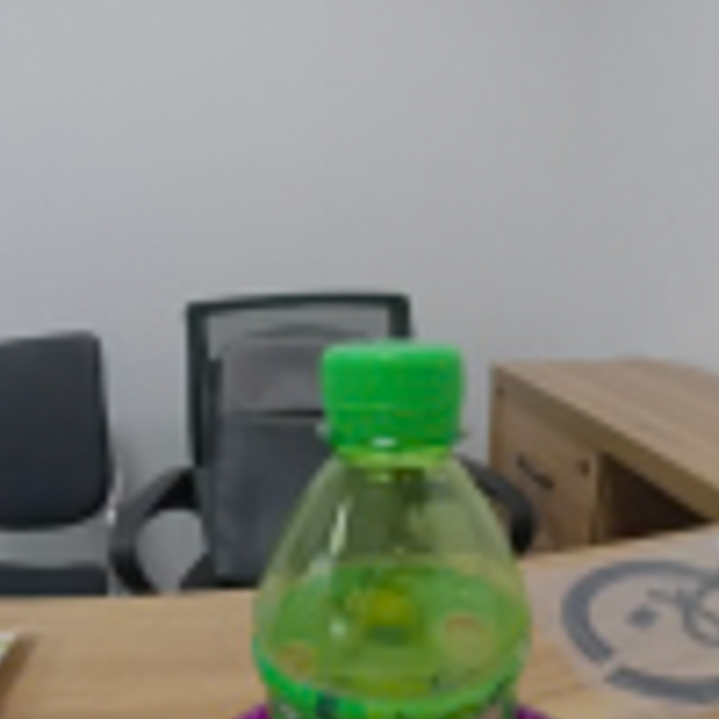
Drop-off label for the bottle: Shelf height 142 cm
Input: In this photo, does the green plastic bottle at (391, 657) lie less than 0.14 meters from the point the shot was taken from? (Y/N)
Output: Y
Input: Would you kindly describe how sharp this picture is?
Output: The picture is blurry and lacks fine detail.
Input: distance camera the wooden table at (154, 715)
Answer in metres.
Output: 0.3
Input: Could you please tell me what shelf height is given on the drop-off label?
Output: 142 cm
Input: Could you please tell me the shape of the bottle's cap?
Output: A short cylinder
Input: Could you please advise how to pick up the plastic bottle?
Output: Grip gently and keep it upright.
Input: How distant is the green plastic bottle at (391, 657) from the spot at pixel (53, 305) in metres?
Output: 1.5
